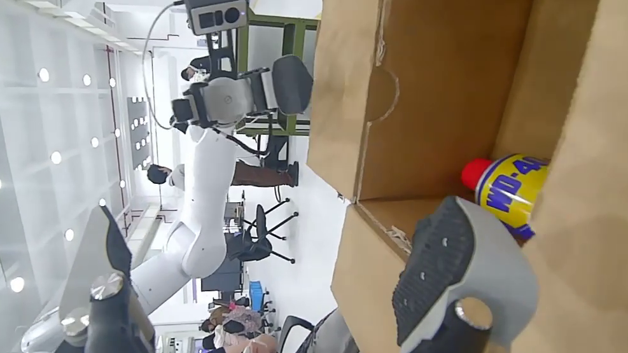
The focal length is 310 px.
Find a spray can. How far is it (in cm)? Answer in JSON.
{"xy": [506, 186], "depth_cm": 23.7}
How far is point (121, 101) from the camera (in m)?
6.662
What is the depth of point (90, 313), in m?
0.076
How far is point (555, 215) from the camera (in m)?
0.115
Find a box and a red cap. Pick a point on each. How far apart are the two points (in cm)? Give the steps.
Box: pixel (520, 13), depth ≈ 25.6 cm
Red cap: pixel (477, 167), depth ≈ 27.7 cm
Gap across the image ≈ 14.2 cm
Depth gap = 27.7 - 25.6 = 2.1 cm
Distance = √(gap across the image² + depth gap²) = √(14.2² + 2.1²) = 14.4 cm
